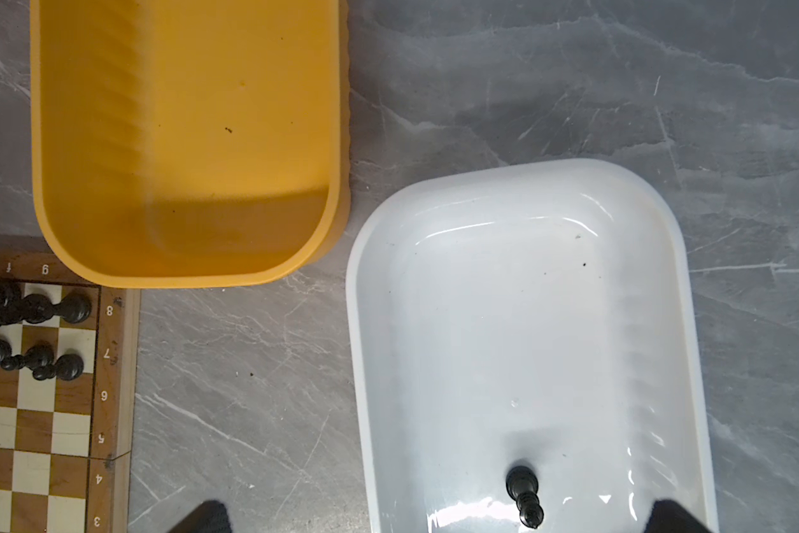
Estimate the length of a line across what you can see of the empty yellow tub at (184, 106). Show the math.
Physical size: about 16.6 cm
Edge pixels: (31, 98), (348, 95)
Size in pixels = sqrt((348 - 31)^2 + (98 - 95)^2) = 317 px
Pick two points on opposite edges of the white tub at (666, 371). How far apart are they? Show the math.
Physical size: about 16.4 cm
Edge pixels: (361, 443), (705, 406)
Size in pixels = sqrt((705 - 361)^2 + (443 - 406)^2) = 346 px
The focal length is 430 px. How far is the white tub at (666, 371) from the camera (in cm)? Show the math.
Depth = focal length * physical size / size in pixels = 430 * 16.4 / 346 = 20.4 cm
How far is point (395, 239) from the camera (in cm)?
24.8
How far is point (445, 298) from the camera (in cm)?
27.1
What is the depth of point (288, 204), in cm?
27.8
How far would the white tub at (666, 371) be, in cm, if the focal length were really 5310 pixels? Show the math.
Depth = focal length * physical size / size in pixels = 5310 * 16.4 / 346 = 251.7 cm
